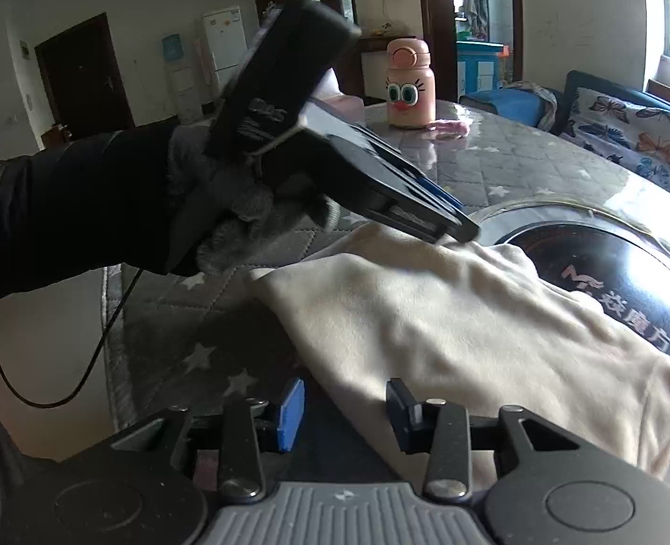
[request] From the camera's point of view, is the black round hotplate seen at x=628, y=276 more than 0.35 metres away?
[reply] No.
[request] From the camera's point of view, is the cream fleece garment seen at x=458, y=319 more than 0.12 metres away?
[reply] Yes.
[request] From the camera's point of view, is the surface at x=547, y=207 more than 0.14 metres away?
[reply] Yes.
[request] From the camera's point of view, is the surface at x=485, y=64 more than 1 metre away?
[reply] Yes.
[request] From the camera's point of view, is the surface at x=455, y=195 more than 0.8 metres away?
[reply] No.
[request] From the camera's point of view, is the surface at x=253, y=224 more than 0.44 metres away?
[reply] No.
